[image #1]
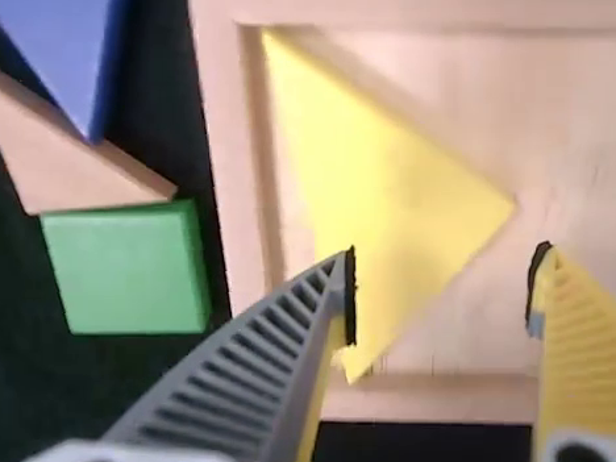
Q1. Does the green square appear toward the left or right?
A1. left

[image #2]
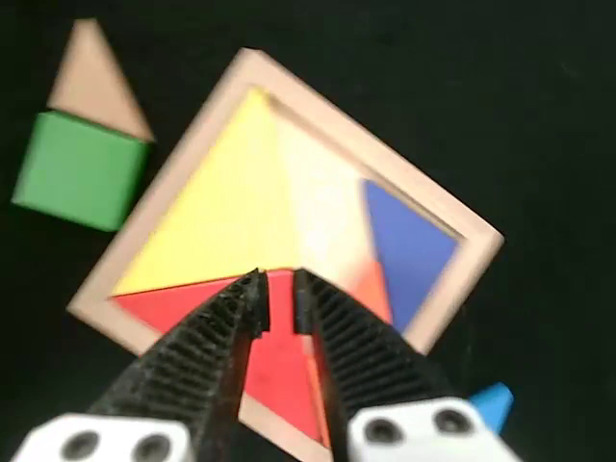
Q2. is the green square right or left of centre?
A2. left

